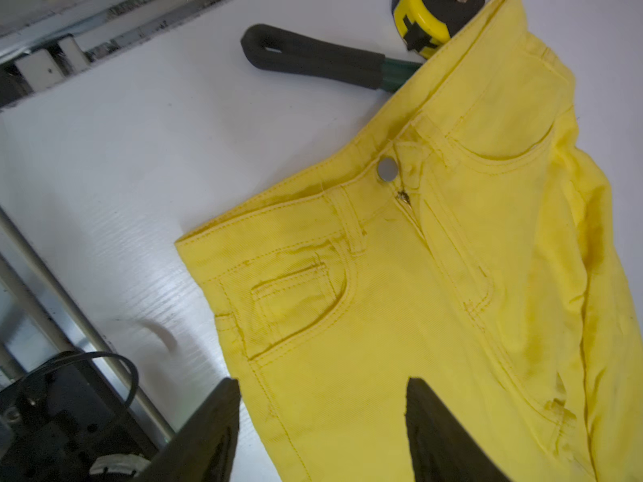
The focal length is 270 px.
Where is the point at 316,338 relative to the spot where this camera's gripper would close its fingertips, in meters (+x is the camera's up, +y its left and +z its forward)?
(-0.023, 0.005, 0.122)

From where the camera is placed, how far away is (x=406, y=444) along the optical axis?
0.235 m

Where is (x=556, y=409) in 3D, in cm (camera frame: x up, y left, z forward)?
(-15.7, -23.3, 26.6)

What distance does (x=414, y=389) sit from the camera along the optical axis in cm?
8.9

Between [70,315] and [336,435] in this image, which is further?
[336,435]

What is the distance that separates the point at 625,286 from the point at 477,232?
20.1 cm

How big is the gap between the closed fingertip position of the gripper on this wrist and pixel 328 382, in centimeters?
13.8

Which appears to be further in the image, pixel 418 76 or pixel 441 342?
pixel 441 342

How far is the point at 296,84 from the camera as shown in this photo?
0.206m

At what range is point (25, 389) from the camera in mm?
162

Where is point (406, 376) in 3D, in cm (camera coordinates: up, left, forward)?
(-10.8, -7.3, 23.0)

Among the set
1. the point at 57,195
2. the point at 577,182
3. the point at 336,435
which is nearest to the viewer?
the point at 57,195

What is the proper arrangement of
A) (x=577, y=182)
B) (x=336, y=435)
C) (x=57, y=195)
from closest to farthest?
(x=57, y=195) → (x=336, y=435) → (x=577, y=182)

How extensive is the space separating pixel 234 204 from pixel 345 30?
6.11 inches

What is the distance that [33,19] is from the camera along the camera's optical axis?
19.6 centimetres

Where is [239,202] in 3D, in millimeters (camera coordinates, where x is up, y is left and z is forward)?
(27, 62, 202)

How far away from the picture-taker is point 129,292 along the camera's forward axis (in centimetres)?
18.9

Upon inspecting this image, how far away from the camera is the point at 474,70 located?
210mm

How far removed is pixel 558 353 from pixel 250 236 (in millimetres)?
307

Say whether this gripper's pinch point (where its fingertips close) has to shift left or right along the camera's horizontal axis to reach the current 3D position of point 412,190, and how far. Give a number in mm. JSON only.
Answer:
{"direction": "right", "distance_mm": 72}

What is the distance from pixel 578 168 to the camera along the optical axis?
0.256 m

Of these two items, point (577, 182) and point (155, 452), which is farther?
point (577, 182)

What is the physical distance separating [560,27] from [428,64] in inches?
7.13

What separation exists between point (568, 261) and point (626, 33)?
0.241 m

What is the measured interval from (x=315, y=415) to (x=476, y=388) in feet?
0.493

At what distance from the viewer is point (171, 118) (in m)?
0.189

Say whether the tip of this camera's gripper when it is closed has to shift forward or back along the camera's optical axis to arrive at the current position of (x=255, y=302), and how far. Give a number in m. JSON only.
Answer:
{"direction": "forward", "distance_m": 0.111}
